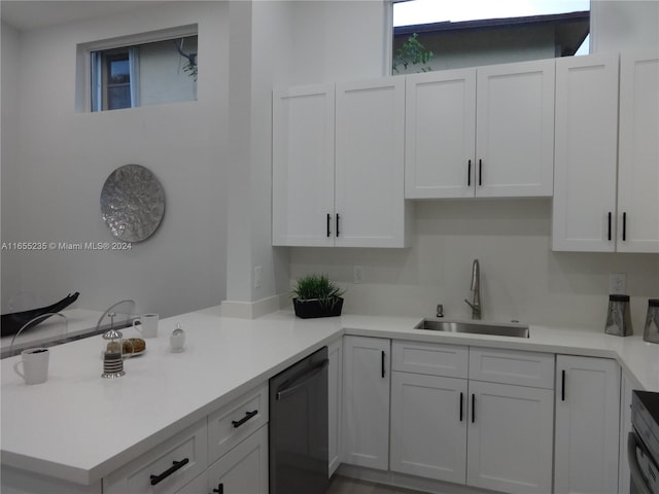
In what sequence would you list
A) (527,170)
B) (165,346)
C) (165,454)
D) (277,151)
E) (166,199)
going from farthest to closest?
1. (166,199)
2. (277,151)
3. (527,170)
4. (165,346)
5. (165,454)

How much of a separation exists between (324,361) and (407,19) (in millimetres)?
2354

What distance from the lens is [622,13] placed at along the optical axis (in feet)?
8.66

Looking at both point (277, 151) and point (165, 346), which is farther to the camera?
point (277, 151)

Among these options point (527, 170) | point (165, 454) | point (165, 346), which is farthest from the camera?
point (527, 170)

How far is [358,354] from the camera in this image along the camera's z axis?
2.57 m

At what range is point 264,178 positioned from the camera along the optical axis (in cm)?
291

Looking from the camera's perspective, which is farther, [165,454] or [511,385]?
[511,385]

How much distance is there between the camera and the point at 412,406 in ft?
8.13

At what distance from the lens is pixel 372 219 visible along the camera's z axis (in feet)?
9.20

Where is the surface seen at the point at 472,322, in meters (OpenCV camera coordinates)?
(0.87, 0.46, 2.82)

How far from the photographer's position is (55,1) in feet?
12.3

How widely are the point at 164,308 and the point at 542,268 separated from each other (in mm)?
2828

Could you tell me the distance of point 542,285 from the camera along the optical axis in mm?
2734

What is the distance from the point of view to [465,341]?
236cm

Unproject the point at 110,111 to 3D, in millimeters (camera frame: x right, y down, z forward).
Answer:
(-1881, -1164, 3986)

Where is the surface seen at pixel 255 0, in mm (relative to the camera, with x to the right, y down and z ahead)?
(-441, -1478, 2779)

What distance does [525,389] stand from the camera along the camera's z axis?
227 cm

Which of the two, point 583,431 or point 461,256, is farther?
point 461,256

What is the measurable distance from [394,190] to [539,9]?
1.46 metres

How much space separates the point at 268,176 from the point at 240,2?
1036mm

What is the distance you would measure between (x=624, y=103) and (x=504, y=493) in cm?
206

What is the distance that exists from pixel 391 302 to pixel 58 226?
3.10m
